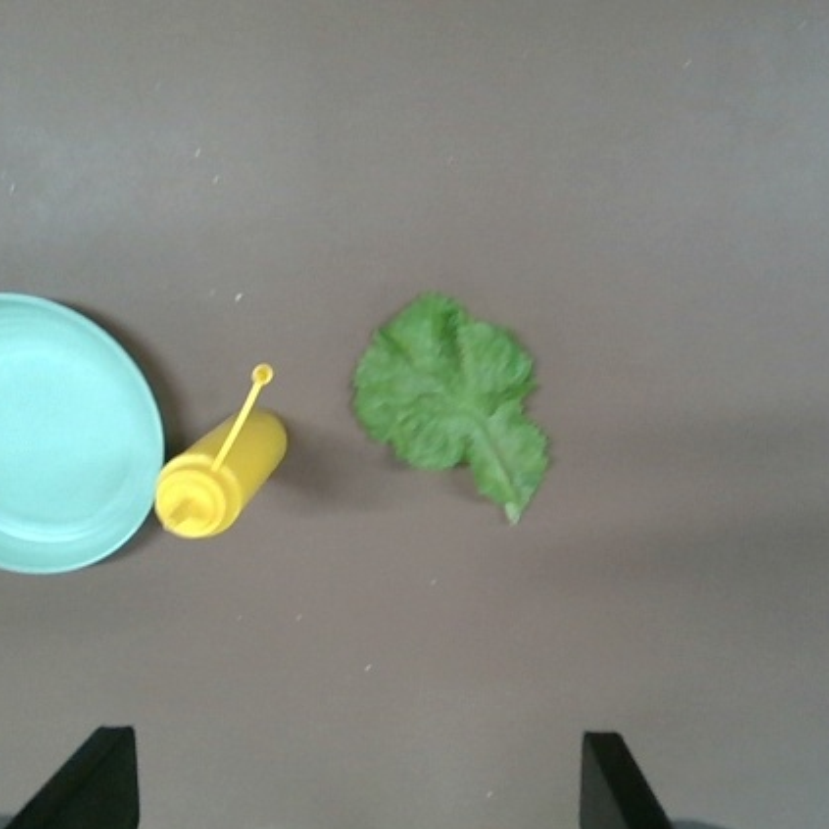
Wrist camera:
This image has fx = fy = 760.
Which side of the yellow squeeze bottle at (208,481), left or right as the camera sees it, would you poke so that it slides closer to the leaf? Left.
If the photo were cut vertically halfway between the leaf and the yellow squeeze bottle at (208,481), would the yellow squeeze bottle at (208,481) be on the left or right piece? Left.
